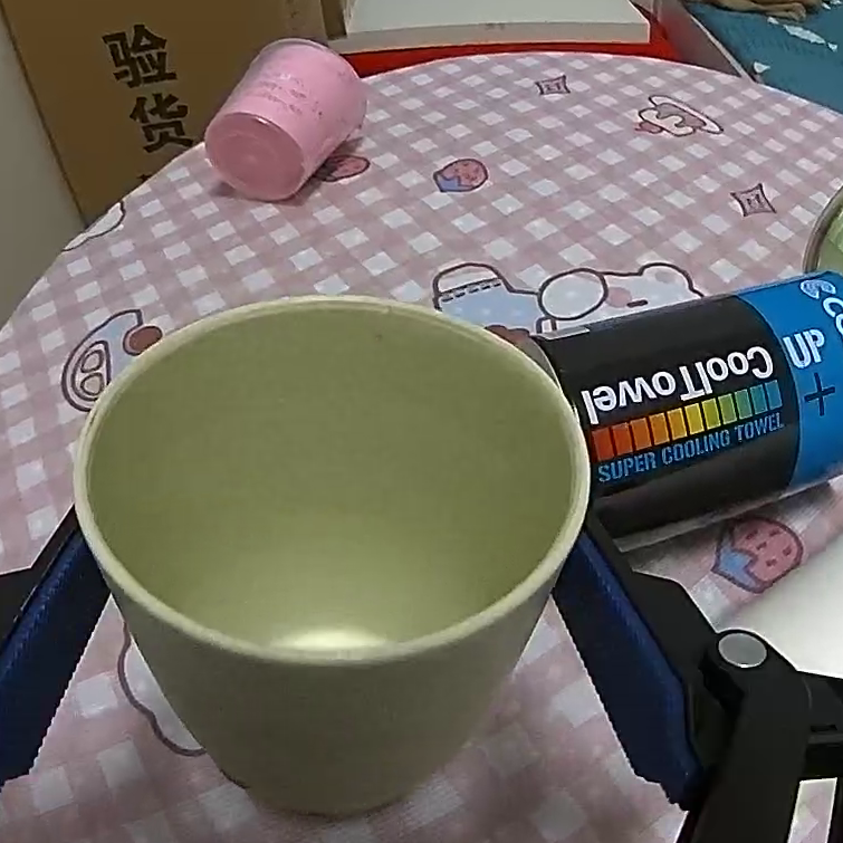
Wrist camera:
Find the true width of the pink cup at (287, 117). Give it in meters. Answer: About 0.060 meters
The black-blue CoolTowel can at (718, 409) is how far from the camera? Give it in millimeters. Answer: About 149 millimeters
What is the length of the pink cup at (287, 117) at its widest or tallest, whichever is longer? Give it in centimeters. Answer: About 9.0 centimeters
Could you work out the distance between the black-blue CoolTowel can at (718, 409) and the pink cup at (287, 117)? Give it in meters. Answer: About 0.237 meters
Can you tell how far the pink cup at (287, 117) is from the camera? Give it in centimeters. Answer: About 31.8 centimeters
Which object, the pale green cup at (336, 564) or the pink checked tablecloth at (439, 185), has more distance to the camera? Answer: The pink checked tablecloth
